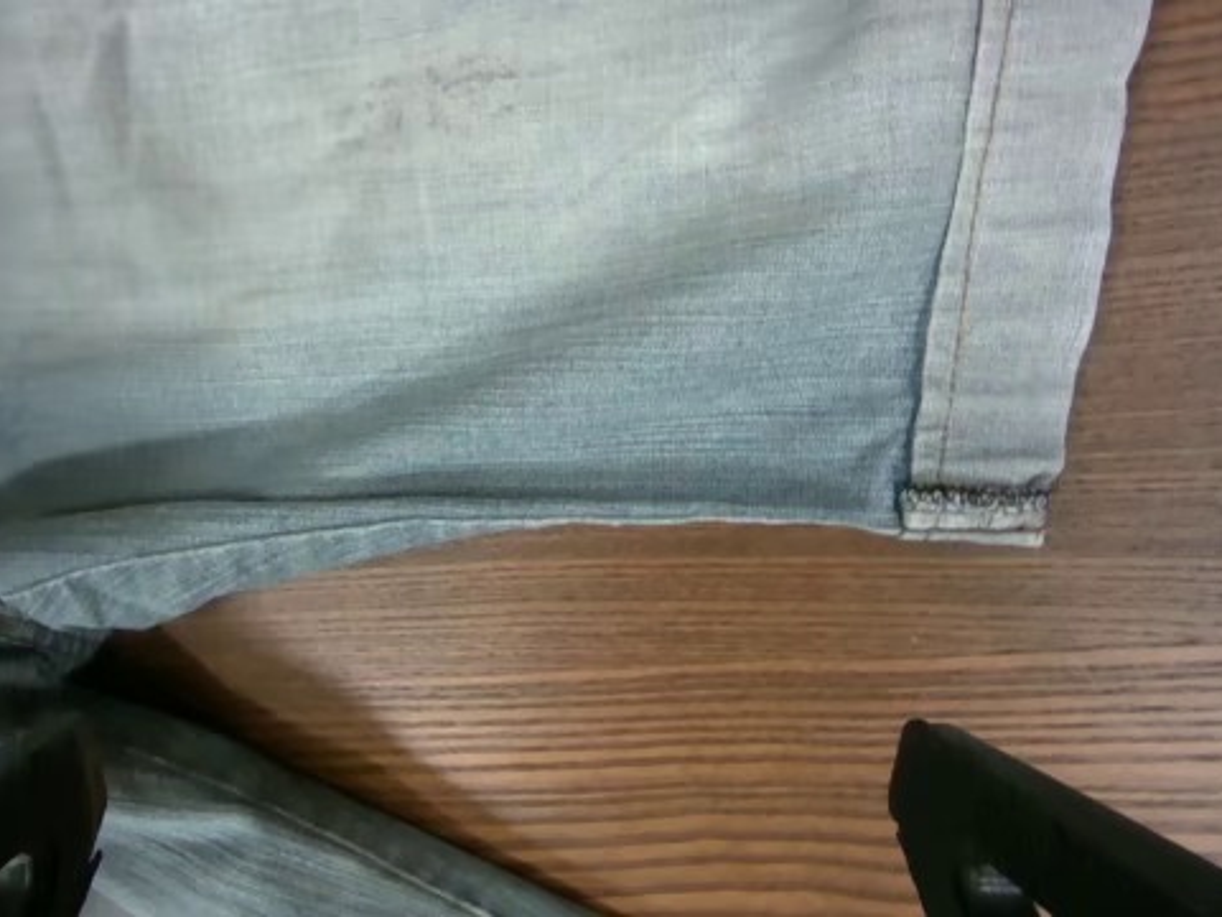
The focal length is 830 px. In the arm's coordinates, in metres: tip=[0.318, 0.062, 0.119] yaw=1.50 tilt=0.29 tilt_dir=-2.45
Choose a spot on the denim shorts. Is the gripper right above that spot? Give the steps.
Denim shorts: pixel (230, 294)
Spot straight below the gripper: (617, 485)
Error right in the picture ≈ -0.111 m
Error up in the picture ≈ 0.048 m
Picture right, in the arm's axes = (cos(yaw), sin(yaw)) = (cos(1.50), sin(1.50)) = (0.071, 0.997)
Picture up, in the arm's axes = (-sin(yaw), cos(yaw)) = (-0.997, 0.071)
Move = error right × picture right + error up × picture up = -0.111 × (0.071, 0.997) + 0.048 × (-0.997, 0.071) = (-0.056, -0.107) m
New position = tip + move = (0.318, 0.062) + (-0.056, -0.107) = (0.262, -0.045) m
Length of the move = √((-0.056)² + (-0.107)²) = 0.121 m
Lined up (within 0.02 m)? 0.121 ≥ 0.02, so no
